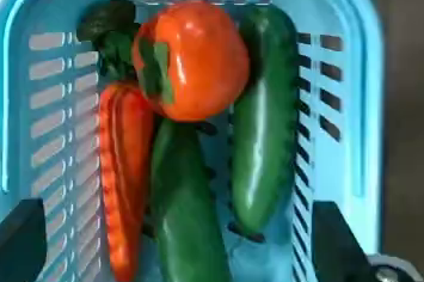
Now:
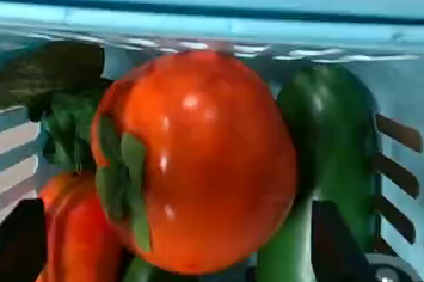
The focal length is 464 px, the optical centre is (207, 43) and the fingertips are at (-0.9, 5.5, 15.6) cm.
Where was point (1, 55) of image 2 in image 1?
[88, 6]
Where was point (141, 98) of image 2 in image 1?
[163, 25]
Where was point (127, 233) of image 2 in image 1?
[158, 103]
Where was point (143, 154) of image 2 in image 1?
[167, 53]
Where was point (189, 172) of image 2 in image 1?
[191, 60]
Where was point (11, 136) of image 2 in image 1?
[86, 57]
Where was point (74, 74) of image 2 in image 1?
[120, 20]
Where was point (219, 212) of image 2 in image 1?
[207, 80]
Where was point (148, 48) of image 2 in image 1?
out of view
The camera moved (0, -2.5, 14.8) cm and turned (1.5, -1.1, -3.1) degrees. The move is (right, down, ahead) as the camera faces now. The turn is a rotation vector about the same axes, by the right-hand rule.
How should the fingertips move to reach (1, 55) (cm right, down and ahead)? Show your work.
Same point in image 1: (88, 6)
Lens distortion: small
With the camera's turn undone = (88, 6) rotated by (-1.5, 1.1, 3.1) degrees = (99, 12)
Shift in x = 99 - 1 = 98 px
Pixels from centre = 99 - 207 = -108 px
Depth = (focal length · move right - pixels from centre · move ahead) / shift = (464 · 0 - (-108) · 14.8) / 98 = (0 - (-1598.4)) / 98 = 1598.4 / 98 = 16.3 cm
Right of the camera = (x - centre x) · depth / focal length = (1 - 207) · 16.3 / 464 = -7.2 cm
Down from the camera = (y - centre y) · depth / focal length = (55 - 43) · 16.3 / 464 = 0.4 cm
Offset = (right, down, depth) - fingertips = (-7.2, 0.4, 16.3) - (-0.9, 5.5, 15.6) = (-6.3, -5.1, 0.7) cm
Between the fingers? no
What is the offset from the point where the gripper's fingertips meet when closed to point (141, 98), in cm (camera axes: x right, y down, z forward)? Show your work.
Same point in image 1: (163, 25)
Lens distortion: small
With the camera's turn undone = (163, 25) rotated by (-1.5, 1.1, 3.1) degrees = (173, 35)
Shift in y = 35 - 98 = -63 px
Pixels from centre = 35 - 43 = -8 px
Depth = (focal length · move down - pixels from centre · move ahead) / shift = (464 · (-2.5) - (-8) · 14.8) / (-63) = (-1160 - (-118.4)) / (-63) = -1041.6 / (-63) = 16.5 cm
Right of the camera = (x - centre x) · depth / focal length = (141 - 207) · 16.5 / 464 = -2.3 cm
Down from the camera = (y - centre y) · depth / focal length = (98 - 43) · 16.5 / 464 = 2.0 cm
Offset = (right, down, depth) - fingertips = (-2.3, 2.0, 16.5) - (-0.9, 5.5, 15.6) = (-1.4, -3.5, 0.9) cm
Between the fingers? no
